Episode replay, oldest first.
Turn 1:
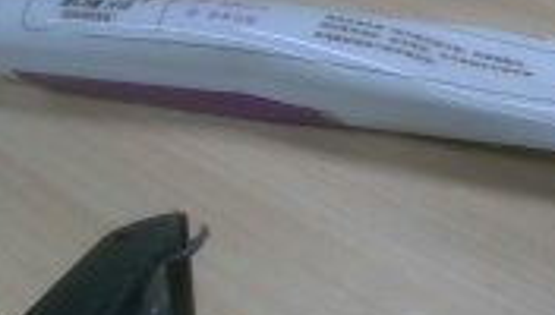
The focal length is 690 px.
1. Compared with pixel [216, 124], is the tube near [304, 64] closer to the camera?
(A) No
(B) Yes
B
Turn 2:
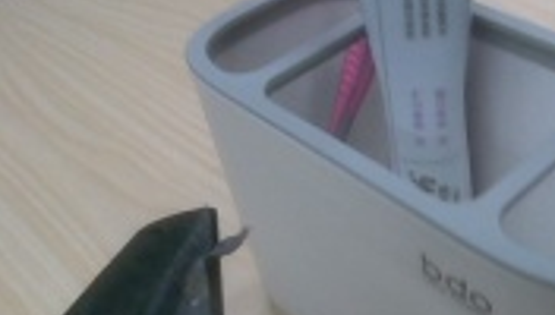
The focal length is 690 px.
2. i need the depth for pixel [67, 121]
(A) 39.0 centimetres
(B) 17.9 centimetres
A
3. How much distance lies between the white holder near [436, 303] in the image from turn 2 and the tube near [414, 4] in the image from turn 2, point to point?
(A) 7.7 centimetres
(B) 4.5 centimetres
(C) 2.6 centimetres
A
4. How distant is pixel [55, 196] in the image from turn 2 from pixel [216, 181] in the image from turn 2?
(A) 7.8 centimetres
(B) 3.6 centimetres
A
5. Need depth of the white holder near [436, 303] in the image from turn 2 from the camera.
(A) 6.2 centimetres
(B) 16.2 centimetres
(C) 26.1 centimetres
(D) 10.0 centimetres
B
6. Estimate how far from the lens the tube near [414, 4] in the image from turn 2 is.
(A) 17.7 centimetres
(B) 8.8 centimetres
A
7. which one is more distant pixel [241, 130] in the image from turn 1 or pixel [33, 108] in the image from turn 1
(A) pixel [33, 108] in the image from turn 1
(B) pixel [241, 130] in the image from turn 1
A
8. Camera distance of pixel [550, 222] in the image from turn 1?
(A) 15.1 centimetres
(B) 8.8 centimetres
A
